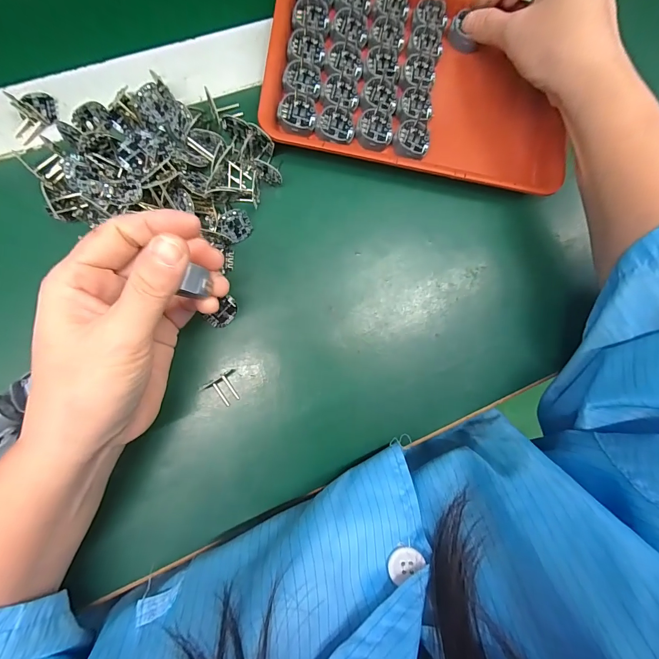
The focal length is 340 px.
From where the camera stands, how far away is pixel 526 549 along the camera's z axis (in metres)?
0.170

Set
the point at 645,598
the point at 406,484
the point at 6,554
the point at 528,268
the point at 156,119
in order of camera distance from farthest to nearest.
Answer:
the point at 528,268
the point at 156,119
the point at 406,484
the point at 6,554
the point at 645,598

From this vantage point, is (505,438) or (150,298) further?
(505,438)

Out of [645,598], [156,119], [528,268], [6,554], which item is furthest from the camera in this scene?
[528,268]

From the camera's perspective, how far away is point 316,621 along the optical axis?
0.530 ft

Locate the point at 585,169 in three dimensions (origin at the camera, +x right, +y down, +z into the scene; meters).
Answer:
(0.175, -0.110, 0.235)

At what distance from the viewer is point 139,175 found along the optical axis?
8.98 inches

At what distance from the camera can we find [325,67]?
0.858 feet

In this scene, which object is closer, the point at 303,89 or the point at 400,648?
the point at 400,648

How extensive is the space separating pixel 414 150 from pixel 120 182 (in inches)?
8.33

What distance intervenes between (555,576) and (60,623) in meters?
0.260

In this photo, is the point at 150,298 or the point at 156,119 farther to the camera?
the point at 156,119

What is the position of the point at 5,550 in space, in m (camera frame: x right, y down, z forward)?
(-0.149, 0.101, 0.157)

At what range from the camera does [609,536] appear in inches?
6.14

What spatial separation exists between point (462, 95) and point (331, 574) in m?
0.359

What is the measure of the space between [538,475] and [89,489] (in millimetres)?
241

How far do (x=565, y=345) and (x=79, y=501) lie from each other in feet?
1.121

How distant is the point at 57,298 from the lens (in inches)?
5.97

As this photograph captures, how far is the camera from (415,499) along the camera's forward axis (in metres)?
0.210

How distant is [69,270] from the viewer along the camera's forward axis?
0.510 ft

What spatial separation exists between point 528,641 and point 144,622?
19.5 cm

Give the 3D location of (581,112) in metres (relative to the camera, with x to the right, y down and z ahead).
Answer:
(0.163, -0.141, 0.223)

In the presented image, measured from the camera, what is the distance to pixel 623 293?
0.219 meters
